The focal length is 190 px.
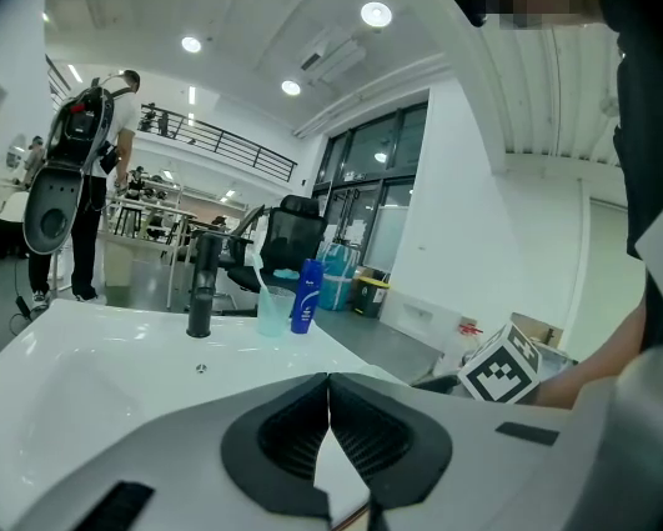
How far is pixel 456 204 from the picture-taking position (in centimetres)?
220.4

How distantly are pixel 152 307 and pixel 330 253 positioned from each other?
1958mm

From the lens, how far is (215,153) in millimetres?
3993

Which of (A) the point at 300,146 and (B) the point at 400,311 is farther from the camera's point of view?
(A) the point at 300,146

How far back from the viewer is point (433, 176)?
97.85 inches

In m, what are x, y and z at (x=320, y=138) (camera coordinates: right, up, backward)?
(-0.300, 3.754, -5.031)

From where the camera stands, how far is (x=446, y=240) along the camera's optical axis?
225.1 centimetres

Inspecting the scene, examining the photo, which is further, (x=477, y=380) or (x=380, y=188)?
(x=380, y=188)

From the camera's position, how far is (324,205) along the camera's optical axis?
4.757m

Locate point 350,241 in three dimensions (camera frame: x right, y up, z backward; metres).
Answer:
(0.394, 0.503, -3.956)

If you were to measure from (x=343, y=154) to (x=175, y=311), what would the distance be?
4.959m

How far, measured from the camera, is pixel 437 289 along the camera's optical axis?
2230mm

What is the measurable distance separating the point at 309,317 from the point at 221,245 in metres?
0.249

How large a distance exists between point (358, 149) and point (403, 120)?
126.4 centimetres

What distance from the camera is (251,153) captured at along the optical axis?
15.624ft

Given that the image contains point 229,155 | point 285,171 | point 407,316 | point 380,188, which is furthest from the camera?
point 285,171

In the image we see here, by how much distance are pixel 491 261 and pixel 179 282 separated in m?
3.300

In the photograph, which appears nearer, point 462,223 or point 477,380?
point 477,380

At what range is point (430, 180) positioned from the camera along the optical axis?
2528 mm

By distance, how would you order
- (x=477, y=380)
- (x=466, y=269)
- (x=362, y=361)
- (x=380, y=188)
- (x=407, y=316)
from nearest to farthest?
(x=477, y=380)
(x=362, y=361)
(x=466, y=269)
(x=407, y=316)
(x=380, y=188)

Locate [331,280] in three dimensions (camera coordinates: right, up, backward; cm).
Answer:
(0.1, -19.1, -239.9)

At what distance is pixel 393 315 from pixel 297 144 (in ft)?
19.174

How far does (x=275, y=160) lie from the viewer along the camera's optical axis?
17.189 feet
